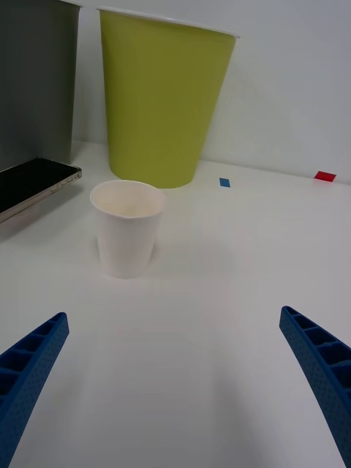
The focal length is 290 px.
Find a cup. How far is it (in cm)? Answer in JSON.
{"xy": [127, 227], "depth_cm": 25.1}
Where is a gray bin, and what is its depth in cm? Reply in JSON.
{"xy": [36, 81], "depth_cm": 36.5}
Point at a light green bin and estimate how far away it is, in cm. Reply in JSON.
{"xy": [161, 102], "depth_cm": 39.3}
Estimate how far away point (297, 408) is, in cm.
21.6
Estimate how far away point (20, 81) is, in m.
0.35
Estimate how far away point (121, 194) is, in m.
0.30
